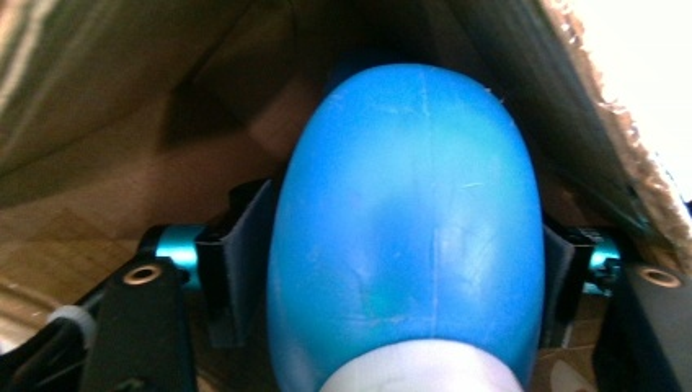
Query: How far is the spot at pixel (x=235, y=67) from me, looking through this camera? In mm, please. Spell it out.
Result: Two hundred one millimetres
Query: How far away from the viewer does the spot at pixel (x=33, y=188) sit? In mm, please. Spell it out.
Result: Seventy-six millimetres
Query: Please report the distance between the lens and the spot at pixel (x=177, y=131). In mm, please. Spell it out.
Result: One hundred forty-five millimetres
Query: Depth check: which is nearer the camera, the spot at pixel (x=157, y=152) or the spot at pixel (x=49, y=258)?
Result: The spot at pixel (x=49, y=258)
Query: How far does the camera sit from the spot at pixel (x=48, y=129)? In mm, please. Spell it out.
Result: Seventy-two millimetres
Query: What's the spatial distance between the spot at pixel (x=48, y=129) and the spot at pixel (x=177, y=131)? In mm, please. Spell it out.
Result: Seventy-five millimetres
Query: how far away is the spot at pixel (x=33, y=188) from the spot at pixel (x=90, y=190)
In mm, please. Spell it out.
Result: Thirteen millimetres
